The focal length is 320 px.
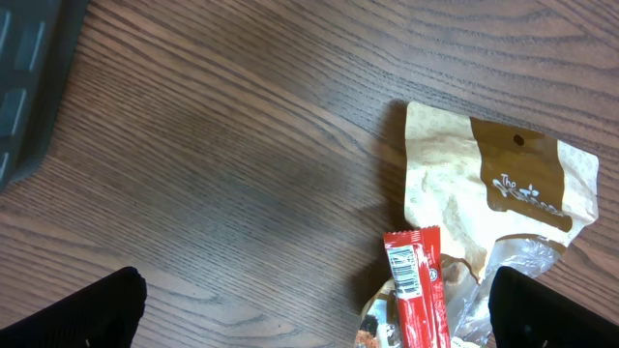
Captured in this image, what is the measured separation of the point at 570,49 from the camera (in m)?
0.210

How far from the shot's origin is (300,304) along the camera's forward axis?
24.5 centimetres

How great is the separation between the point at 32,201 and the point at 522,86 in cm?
35.2

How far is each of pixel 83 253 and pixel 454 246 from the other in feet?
0.851

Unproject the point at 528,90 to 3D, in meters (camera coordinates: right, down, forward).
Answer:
(0.150, -0.058, 0.214)

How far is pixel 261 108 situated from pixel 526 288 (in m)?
0.174

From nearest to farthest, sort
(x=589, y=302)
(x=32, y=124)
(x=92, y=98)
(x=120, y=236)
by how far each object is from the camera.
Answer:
1. (x=32, y=124)
2. (x=92, y=98)
3. (x=120, y=236)
4. (x=589, y=302)

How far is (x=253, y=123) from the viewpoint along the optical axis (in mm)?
212

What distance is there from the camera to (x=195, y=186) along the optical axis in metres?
0.221

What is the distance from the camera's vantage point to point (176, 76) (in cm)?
20.4

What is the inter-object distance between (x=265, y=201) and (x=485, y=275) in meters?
0.153

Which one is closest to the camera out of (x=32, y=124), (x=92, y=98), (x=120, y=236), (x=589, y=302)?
(x=32, y=124)

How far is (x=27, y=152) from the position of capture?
0.614 feet

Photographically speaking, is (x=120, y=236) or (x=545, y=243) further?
(x=120, y=236)

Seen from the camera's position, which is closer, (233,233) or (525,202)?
(525,202)

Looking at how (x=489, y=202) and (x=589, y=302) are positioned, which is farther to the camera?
(x=589, y=302)

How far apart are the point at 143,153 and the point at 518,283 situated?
219 mm

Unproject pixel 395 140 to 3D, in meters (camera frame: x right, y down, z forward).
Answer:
(0.058, -0.024, 0.218)

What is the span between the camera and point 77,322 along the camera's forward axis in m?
0.067

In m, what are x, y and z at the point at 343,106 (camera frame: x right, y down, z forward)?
(0.022, -0.046, 0.212)

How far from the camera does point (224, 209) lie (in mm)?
225

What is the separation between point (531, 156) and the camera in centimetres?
19.9

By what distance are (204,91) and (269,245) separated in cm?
11.7
